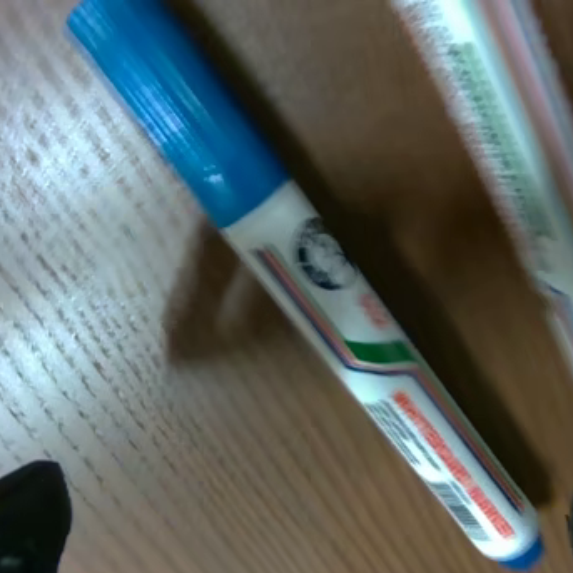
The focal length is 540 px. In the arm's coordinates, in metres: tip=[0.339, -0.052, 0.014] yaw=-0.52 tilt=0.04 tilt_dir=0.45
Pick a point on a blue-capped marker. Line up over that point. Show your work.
Blue-capped marker: at (146, 55)
Spot straight below the gripper: (307, 401)
Offset right in the image ≈ -0.025 m
Offset up in the image ≈ 0.070 m
Image right, in the arm's axes = (cos(yaw), sin(yaw)) = (cos(-0.52), sin(-0.52)) = (0.868, -0.497)
Image up, in the arm's axes = (-sin(yaw), cos(yaw)) = (0.497, 0.868)
Move = offset right × image right + offset up × image up = -0.025 × (0.868, -0.497) + 0.070 × (0.497, 0.868) = (0.013, 0.073) m
Target = tip + move = (0.339, -0.052) + (0.013, 0.073) = (0.352, 0.021) m
Length of the move = √(0.013² + 0.073²) = 0.074 m
Already lined up (within 0.02 m)? 0.074 ≥ 0.02, so no
